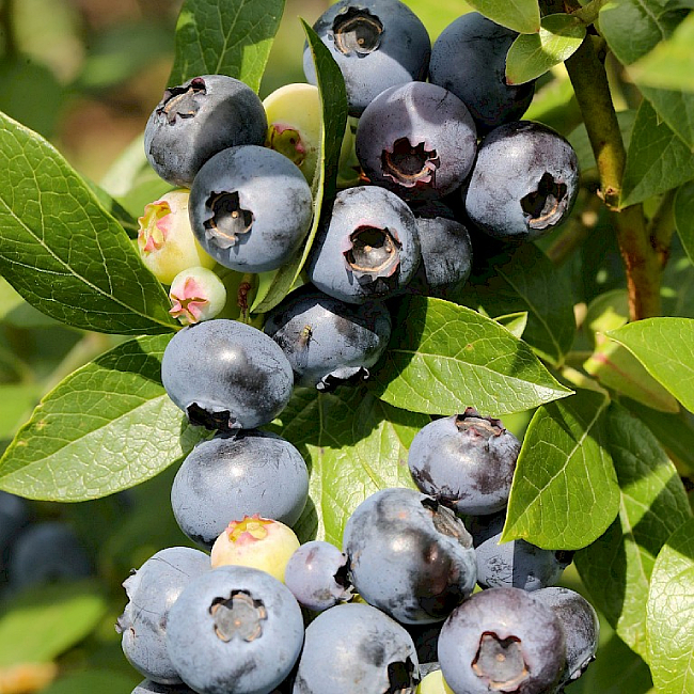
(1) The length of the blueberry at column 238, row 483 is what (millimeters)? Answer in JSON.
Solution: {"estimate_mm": 16}
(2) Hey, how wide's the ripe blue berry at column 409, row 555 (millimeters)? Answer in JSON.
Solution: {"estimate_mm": 15}
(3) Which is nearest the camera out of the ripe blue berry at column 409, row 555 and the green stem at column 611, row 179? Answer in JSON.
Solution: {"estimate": "ripe blue berry"}
